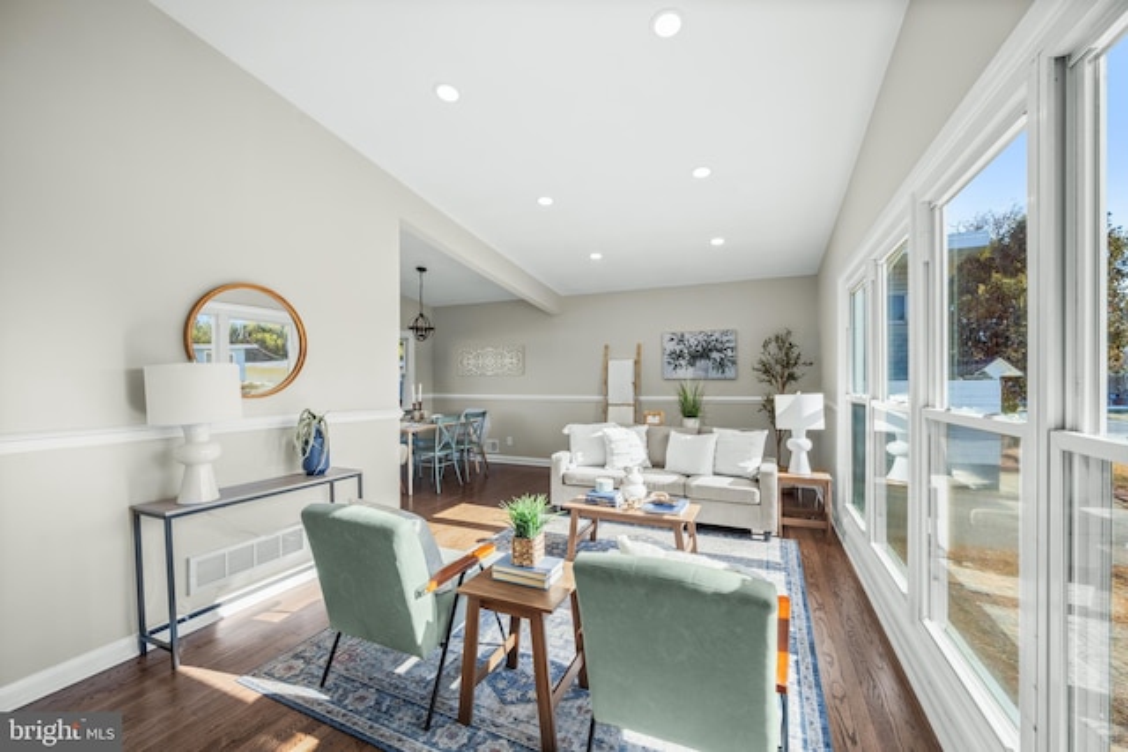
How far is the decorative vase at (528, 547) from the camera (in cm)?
181.8
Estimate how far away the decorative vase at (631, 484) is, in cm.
337.7
